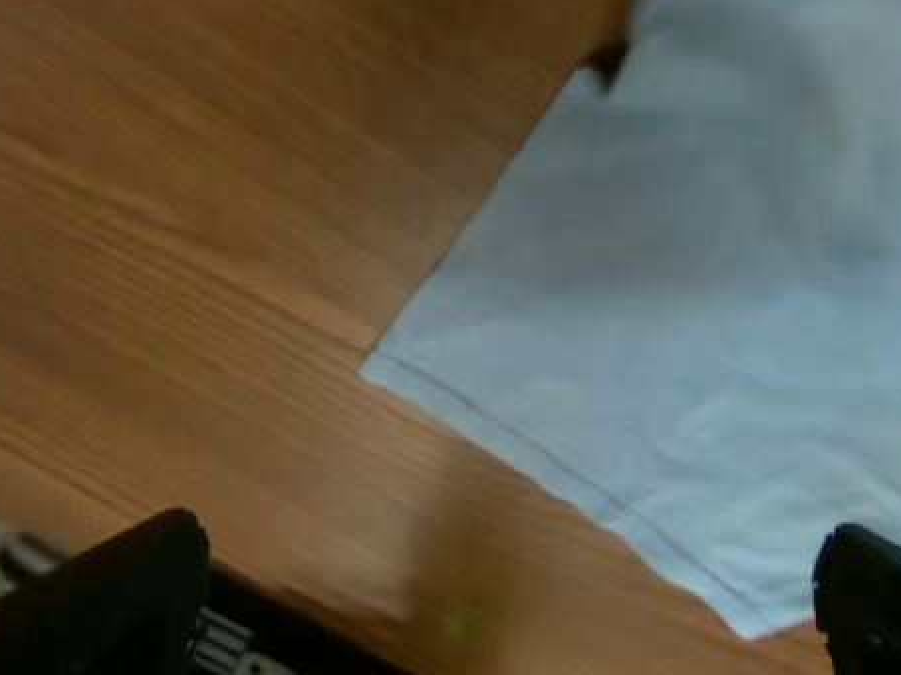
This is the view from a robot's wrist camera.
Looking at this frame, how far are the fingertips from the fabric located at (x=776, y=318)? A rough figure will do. Around 13 centimetres
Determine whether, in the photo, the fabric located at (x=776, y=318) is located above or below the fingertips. Above
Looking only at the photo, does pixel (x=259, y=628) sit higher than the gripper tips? No
